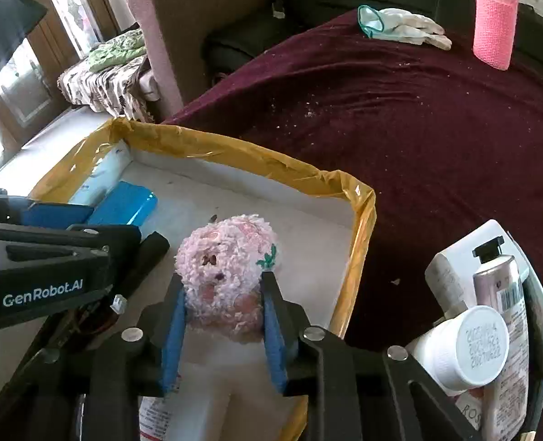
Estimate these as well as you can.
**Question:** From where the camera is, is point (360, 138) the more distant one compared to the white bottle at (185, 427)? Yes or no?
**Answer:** Yes.

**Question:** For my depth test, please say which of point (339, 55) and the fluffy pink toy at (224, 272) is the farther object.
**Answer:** Point (339, 55) is more distant.

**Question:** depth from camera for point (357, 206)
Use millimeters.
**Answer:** That's 131 millimetres.

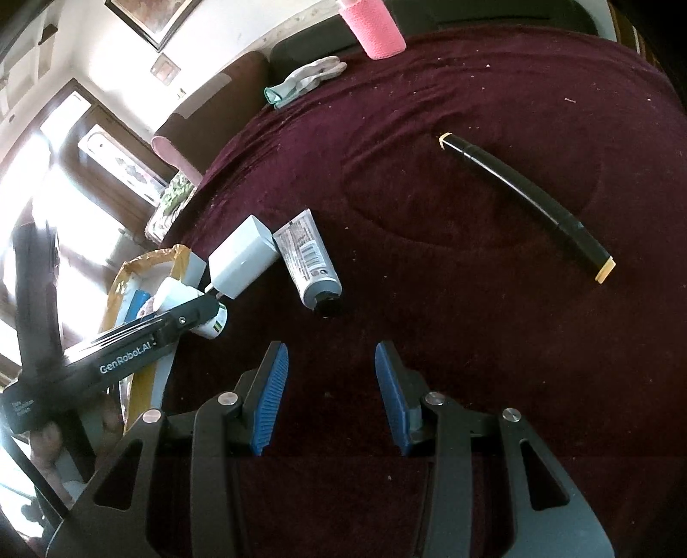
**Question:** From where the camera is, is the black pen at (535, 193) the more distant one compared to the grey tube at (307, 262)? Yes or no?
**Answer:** No.

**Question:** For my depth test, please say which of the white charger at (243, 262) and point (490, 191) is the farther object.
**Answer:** The white charger at (243, 262) is more distant.

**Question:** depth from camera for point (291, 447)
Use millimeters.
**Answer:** That's 121 millimetres.

